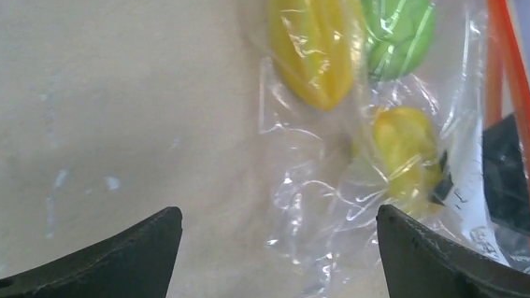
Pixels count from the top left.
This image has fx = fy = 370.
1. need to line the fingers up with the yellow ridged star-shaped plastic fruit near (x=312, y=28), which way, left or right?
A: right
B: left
A
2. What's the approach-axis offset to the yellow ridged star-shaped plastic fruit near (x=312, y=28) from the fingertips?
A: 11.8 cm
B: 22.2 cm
A
